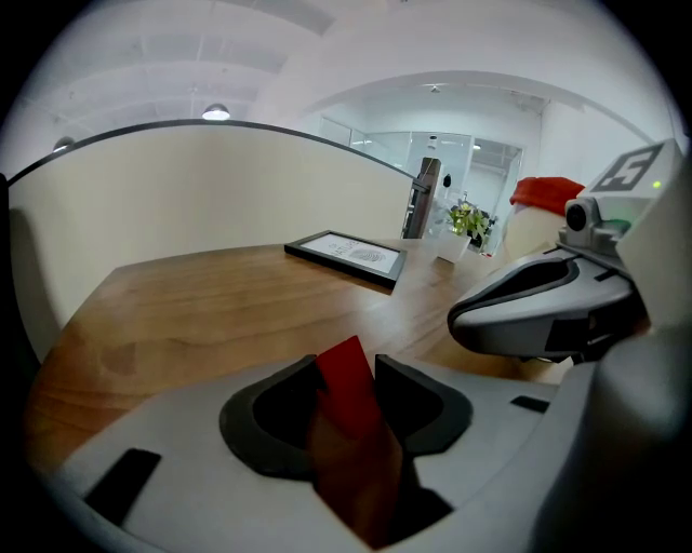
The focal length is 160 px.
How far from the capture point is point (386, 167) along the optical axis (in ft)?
2.16

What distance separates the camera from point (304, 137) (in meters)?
0.36

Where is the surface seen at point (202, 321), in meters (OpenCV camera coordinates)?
(-0.142, 0.045, 0.128)

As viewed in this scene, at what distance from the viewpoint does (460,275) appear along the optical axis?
0.979ft

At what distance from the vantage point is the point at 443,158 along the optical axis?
2.42 meters

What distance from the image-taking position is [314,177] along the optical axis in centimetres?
43.6

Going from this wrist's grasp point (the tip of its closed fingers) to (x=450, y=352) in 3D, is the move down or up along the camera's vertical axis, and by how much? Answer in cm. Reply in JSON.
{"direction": "down", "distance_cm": 2.2}

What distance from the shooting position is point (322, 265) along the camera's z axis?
0.26 m

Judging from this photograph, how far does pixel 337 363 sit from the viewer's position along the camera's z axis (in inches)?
3.59

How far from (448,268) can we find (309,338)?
0.33m

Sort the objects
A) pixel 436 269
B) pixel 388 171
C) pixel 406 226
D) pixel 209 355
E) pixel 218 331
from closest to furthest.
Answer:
pixel 209 355
pixel 218 331
pixel 436 269
pixel 388 171
pixel 406 226

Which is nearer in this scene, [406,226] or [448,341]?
[448,341]

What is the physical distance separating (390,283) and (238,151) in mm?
413

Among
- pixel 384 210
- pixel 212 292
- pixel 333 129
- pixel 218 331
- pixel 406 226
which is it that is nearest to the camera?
pixel 218 331

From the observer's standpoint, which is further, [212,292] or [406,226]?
[406,226]

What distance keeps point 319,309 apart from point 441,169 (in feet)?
11.95

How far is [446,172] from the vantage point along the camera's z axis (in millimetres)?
2497

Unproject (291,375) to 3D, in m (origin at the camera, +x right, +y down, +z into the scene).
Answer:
(-0.026, 0.047, 0.068)

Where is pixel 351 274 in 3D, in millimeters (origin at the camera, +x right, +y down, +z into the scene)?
(8, -1, 243)

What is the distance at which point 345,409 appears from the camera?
0.08 m

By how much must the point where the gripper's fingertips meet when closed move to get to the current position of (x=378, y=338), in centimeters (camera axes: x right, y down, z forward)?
(2.2, 0.6, 3.5)

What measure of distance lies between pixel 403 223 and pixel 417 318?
37.32 inches

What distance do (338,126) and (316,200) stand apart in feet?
12.59

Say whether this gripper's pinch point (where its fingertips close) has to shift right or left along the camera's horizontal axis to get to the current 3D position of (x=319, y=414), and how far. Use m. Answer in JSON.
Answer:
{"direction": "left", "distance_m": 0.025}

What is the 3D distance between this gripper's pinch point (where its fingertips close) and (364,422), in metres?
0.05

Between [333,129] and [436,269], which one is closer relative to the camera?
[436,269]

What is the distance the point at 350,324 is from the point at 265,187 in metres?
0.38
